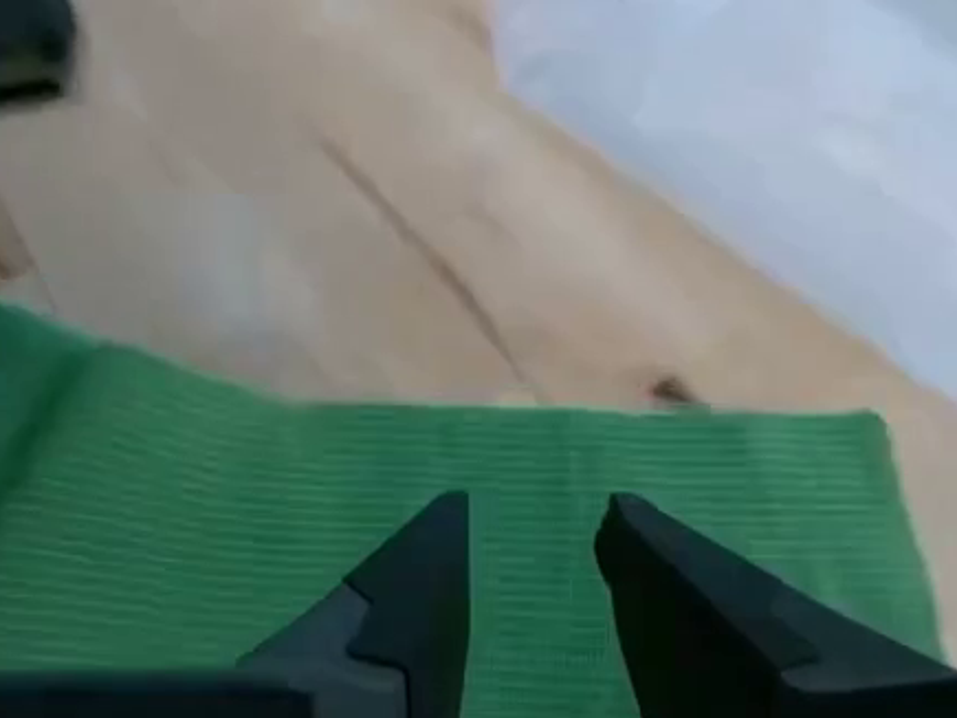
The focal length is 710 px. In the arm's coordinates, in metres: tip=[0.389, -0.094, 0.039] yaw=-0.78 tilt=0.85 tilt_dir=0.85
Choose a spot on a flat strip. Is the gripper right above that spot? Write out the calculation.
Flat strip: pixel (531, 474)
Spot straight below the gripper: (543, 585)
Offset right in the image ≈ -0.001 m
Offset up in the image ≈ 0.025 m
Image right, in the arm's axes = (cos(yaw), sin(yaw)) = (cos(-0.78), sin(-0.78)) = (0.711, -0.703)
Image up, in the arm's axes = (-sin(yaw), cos(yaw)) = (0.703, 0.711)
Move = offset right × image right + offset up × image up = -0.001 × (0.711, -0.703) + 0.025 × (0.703, 0.711) = (0.017, 0.018) m
Goal = tip + move = (0.389, -0.094) + (0.017, 0.018) = (0.406, -0.076) m
Distance to move = √(0.017² + 0.018²) = 0.025 m
Lined up (within 0.02 m)? 0.025 ≥ 0.02, so no
